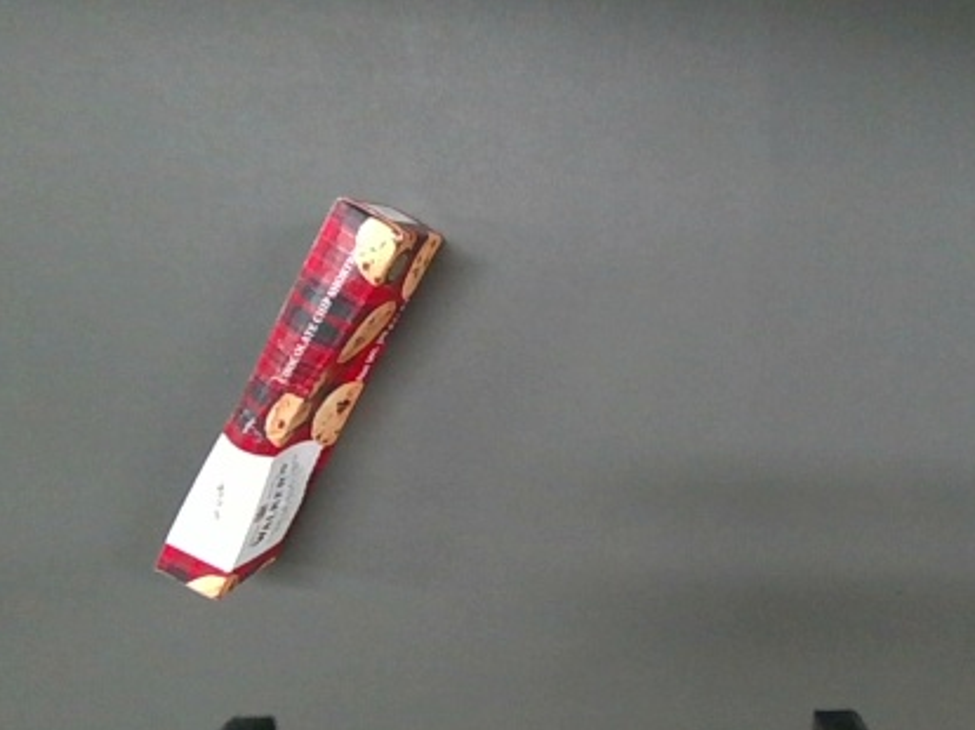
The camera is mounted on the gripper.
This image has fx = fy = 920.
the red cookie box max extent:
227 millimeters
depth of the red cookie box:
457 millimeters
